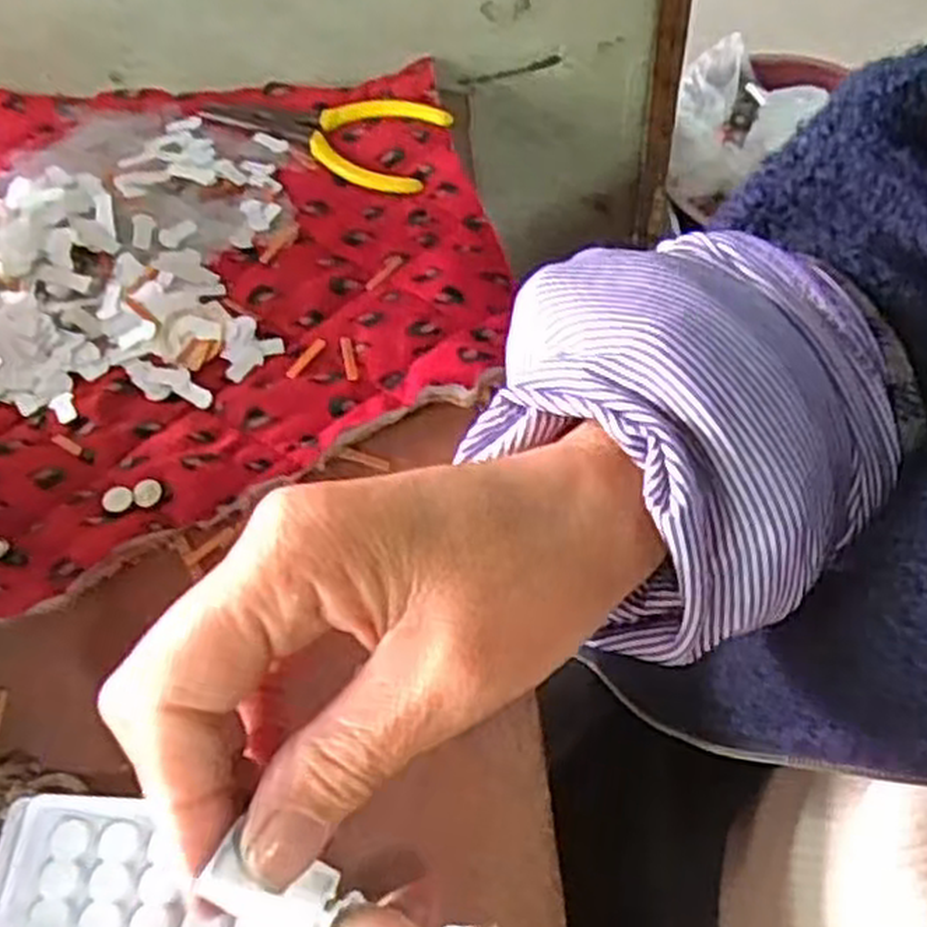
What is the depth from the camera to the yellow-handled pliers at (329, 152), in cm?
47.8
